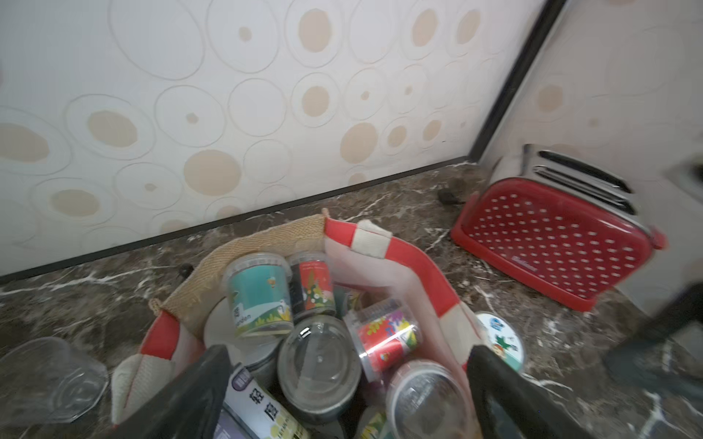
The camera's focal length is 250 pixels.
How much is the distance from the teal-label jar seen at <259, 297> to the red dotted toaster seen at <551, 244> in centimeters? 48.0 centimetres
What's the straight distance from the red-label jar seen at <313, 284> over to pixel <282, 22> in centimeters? 37.8 centimetres
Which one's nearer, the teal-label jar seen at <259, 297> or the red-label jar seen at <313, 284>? the teal-label jar
